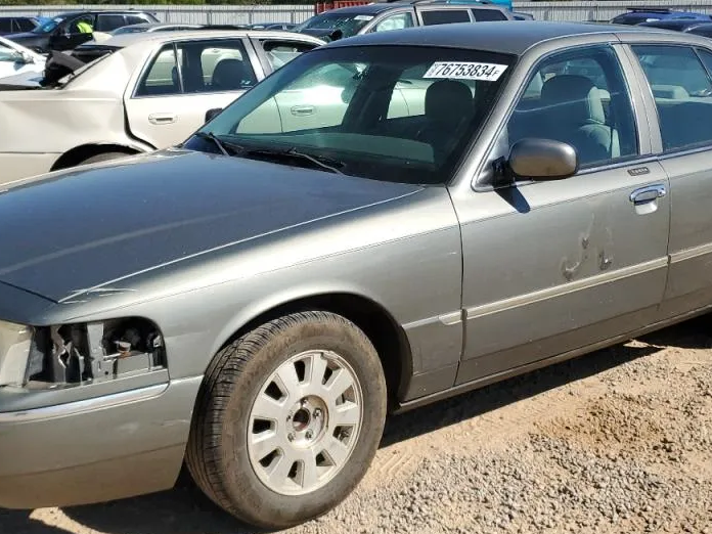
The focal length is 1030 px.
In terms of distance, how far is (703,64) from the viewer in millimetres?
5115

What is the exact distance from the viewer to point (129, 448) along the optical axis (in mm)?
3047

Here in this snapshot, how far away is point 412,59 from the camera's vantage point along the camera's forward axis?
14.8 feet

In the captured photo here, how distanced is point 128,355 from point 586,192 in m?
2.06

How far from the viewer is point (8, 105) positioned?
23.4 feet

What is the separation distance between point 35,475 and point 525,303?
1.95 meters

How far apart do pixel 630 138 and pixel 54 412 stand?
278 cm

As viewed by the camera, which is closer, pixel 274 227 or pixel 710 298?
pixel 274 227

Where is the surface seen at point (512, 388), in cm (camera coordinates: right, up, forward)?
(73, -57, 488)

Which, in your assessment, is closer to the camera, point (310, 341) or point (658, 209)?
point (310, 341)

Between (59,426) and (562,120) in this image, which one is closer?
(59,426)

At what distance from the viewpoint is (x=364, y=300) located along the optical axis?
354cm

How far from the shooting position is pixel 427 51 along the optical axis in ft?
14.8

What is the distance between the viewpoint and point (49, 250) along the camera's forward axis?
325cm

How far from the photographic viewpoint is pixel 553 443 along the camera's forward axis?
4.27 meters

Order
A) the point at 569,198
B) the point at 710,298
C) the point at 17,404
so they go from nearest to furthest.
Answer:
the point at 17,404
the point at 569,198
the point at 710,298

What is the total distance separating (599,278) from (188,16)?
42455 mm

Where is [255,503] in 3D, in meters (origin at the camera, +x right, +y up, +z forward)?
(-0.33, -0.76, 3.32)

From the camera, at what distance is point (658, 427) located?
14.6 ft

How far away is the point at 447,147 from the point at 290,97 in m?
1.13

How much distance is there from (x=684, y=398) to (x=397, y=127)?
1.84 m

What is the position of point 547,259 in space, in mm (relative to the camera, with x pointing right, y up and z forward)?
(740, 30, 4046)

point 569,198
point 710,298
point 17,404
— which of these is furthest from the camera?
point 710,298
